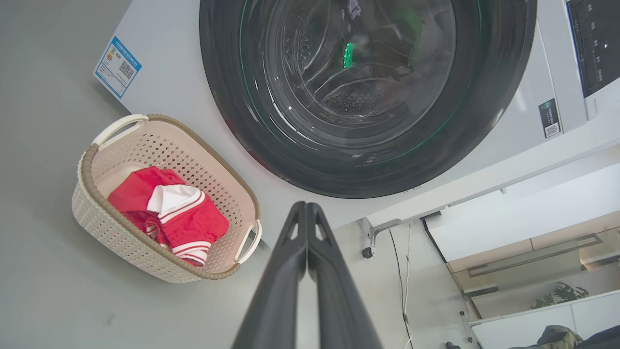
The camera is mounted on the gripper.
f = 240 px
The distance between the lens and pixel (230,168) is 491 mm.
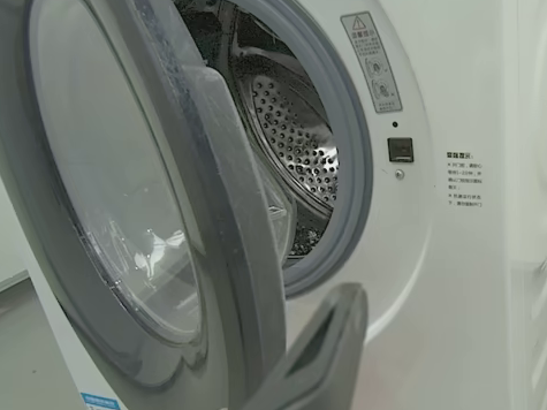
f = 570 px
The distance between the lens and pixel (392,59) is 451 mm.
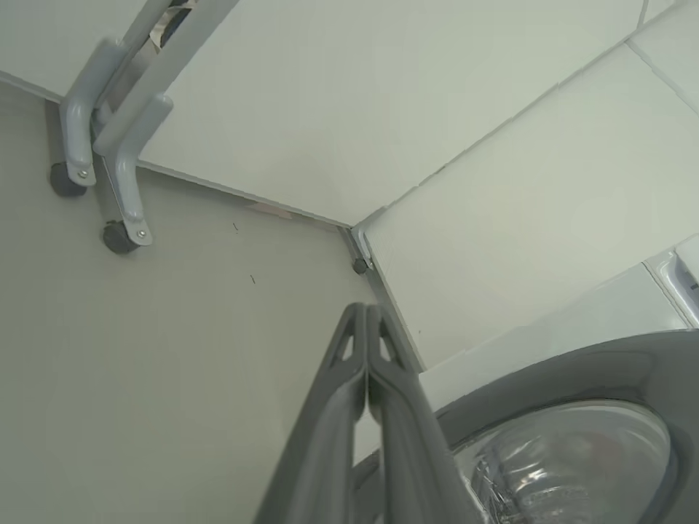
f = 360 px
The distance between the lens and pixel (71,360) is 450 mm.
